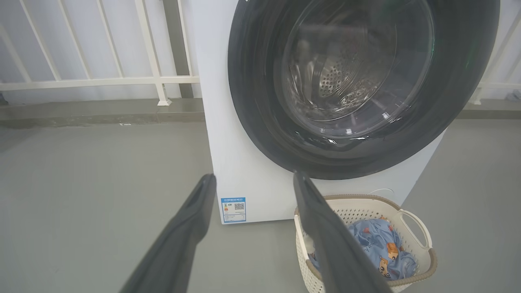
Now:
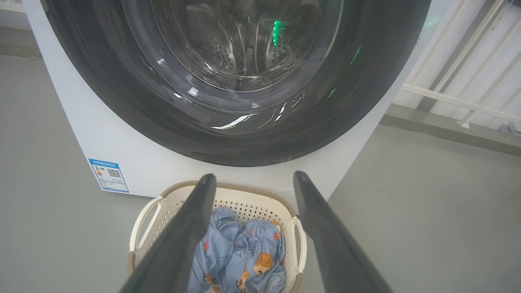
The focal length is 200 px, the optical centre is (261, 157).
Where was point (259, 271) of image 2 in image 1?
[393, 257]
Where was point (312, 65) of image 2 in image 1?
[404, 92]
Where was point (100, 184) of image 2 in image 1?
[222, 219]
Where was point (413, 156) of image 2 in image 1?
[444, 141]
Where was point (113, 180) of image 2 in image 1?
[236, 213]
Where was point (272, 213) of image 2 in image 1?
[373, 212]
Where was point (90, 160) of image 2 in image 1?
[222, 199]
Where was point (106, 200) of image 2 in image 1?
[226, 232]
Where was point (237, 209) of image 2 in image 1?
[342, 215]
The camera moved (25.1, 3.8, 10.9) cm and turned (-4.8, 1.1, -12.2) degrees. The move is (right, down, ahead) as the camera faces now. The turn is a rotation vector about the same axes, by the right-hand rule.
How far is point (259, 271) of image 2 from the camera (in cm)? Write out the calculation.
Match in image 1: (393, 257)
Lens distortion: small
With the camera's turn undone = (393, 257) rotated by (4.8, -1.1, 12.2) degrees = (361, 259)
Parallax in x = 361 - 259 = 102 px
Pixels from centre = 361 - 261 = 100 px
Depth = (focal length × move right - pixels from centre × move ahead) / parallax = (200 × 25.1 - 100 × 10.9) / 102 = (5020 - 1090) / 102 = 3930 / 102 = 38.5 cm
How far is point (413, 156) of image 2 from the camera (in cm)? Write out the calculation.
Match in image 1: (444, 141)
Lens distortion: too large to triangulate
Depth by eye ≈ 103.5 cm
